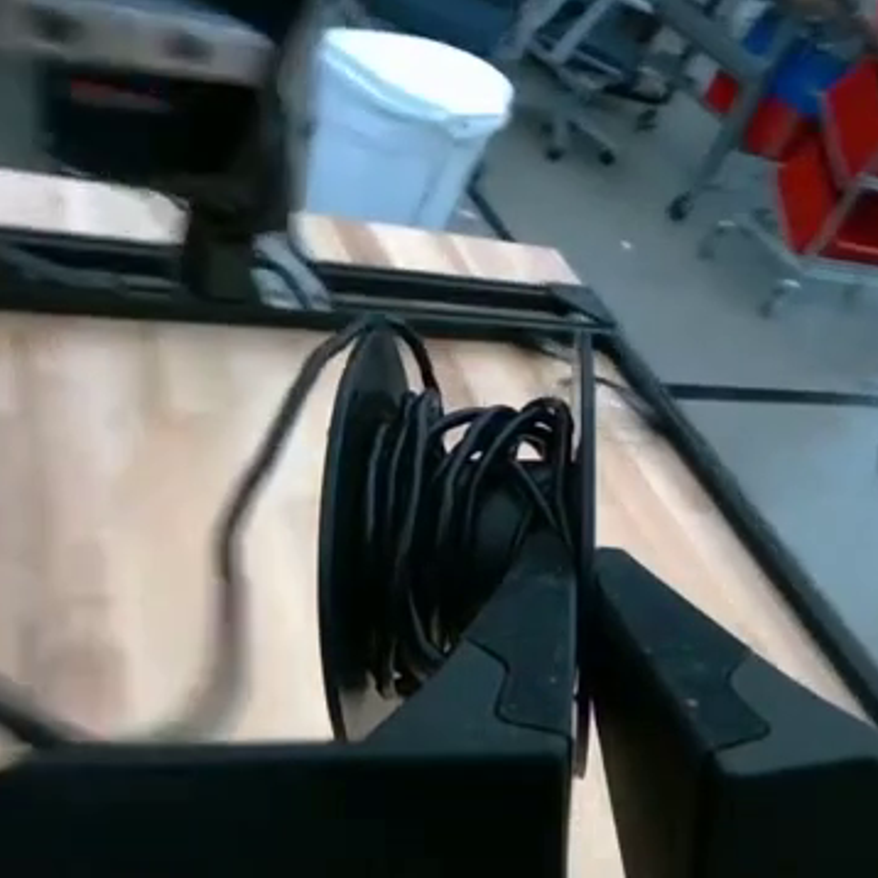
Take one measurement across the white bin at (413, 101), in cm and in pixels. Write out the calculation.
Real size ≈ 37.7 cm
Edge pixels: (315, 119), (488, 139)
Size in pixels = √((488 − 315)² + (139 − 119)²) = 174 px
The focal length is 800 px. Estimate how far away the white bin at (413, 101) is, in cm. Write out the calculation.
Distance = focal length × real size / size in pixels = 800 × 37.7 / 174 = 173.3 cm
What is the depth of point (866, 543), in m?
2.211
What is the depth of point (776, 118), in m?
3.218
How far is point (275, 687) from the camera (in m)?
0.393
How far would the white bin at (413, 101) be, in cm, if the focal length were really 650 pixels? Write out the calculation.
Distance = focal length × real size / size in pixels = 650 × 37.7 / 174 = 140.8 cm
